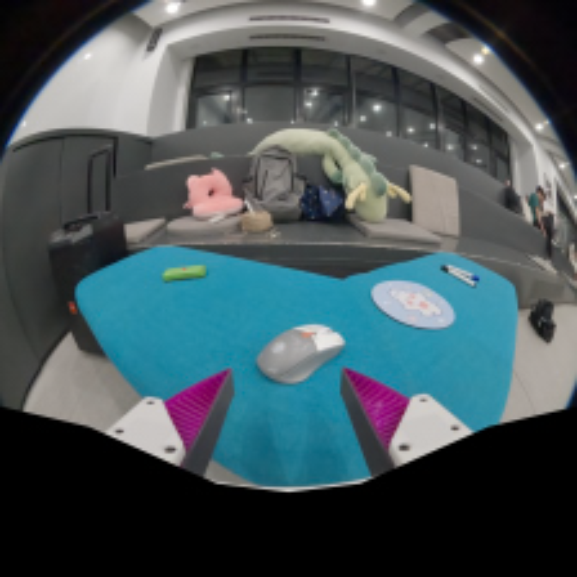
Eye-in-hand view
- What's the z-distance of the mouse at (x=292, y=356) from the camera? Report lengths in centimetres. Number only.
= 26.9
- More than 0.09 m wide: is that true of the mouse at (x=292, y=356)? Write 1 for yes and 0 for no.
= 0
